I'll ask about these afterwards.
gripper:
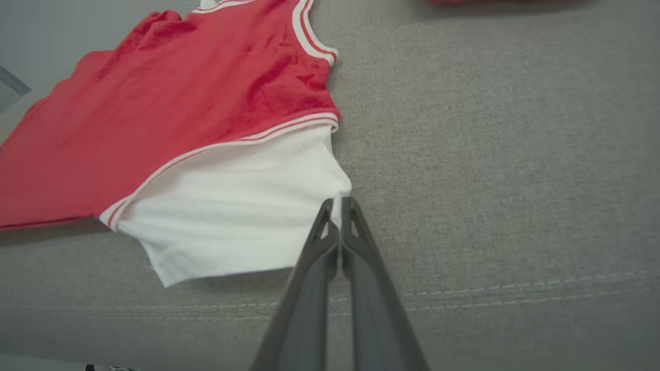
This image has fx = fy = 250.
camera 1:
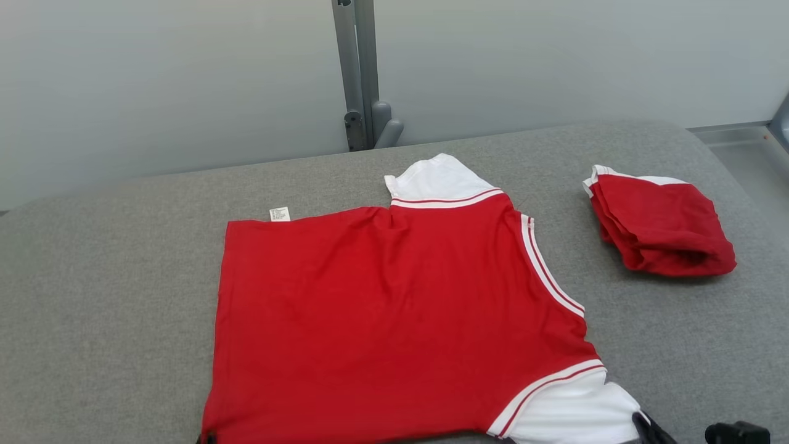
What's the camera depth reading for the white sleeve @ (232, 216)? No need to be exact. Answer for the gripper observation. Looks like 15 cm.
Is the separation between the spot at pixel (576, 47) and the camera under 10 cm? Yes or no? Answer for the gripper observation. No
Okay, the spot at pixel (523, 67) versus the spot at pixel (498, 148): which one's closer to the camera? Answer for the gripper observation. It's the spot at pixel (498, 148).
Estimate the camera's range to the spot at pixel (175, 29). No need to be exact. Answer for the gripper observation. Around 27 cm.
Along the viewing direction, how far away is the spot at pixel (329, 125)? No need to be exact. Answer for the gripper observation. Around 16 cm.
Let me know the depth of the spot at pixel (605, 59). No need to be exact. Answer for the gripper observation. About 15 cm.
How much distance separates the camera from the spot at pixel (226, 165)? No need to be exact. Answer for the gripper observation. Close to 16 cm.
